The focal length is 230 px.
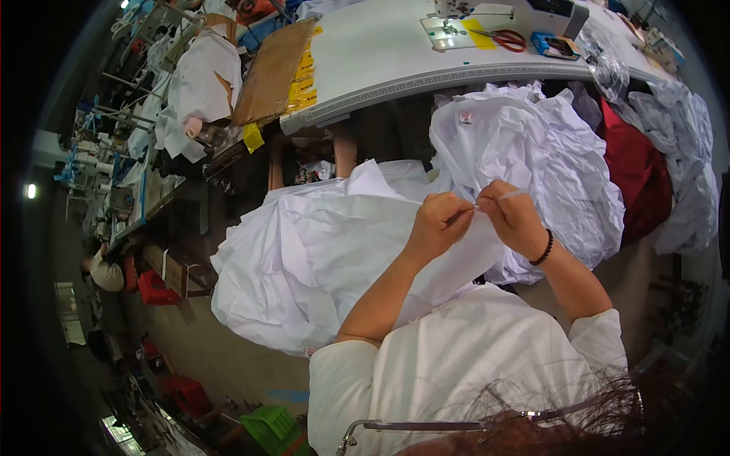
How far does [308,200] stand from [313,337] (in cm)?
40.3

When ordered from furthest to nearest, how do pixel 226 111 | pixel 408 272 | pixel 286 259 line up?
pixel 226 111
pixel 286 259
pixel 408 272

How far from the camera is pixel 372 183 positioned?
0.677m

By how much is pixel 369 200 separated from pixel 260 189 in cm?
125.7

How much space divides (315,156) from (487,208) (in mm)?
772

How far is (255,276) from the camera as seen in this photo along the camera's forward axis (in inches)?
22.19

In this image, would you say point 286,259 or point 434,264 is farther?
point 286,259

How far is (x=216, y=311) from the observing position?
53.5cm

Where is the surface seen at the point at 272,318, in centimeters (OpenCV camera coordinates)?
(-28.8, 24.3, 53.7)

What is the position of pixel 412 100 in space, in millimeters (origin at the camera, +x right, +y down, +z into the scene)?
(164, -677, 1120)

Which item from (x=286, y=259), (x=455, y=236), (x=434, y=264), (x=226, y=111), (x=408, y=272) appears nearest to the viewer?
(x=455, y=236)

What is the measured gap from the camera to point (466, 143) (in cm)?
53.5

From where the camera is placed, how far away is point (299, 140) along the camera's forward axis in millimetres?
918

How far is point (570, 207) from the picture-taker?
49.5 centimetres

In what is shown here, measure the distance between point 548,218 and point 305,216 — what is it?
690mm

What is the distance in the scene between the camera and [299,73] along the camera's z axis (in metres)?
0.614

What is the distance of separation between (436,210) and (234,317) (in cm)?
57.6

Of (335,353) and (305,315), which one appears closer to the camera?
(335,353)

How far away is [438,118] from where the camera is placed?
22.28 inches

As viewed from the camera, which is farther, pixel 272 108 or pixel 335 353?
pixel 272 108

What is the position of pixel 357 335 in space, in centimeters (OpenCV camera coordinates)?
(-4.0, 18.2, 35.9)

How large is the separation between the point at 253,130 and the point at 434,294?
74.6 cm

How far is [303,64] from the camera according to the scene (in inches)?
24.19
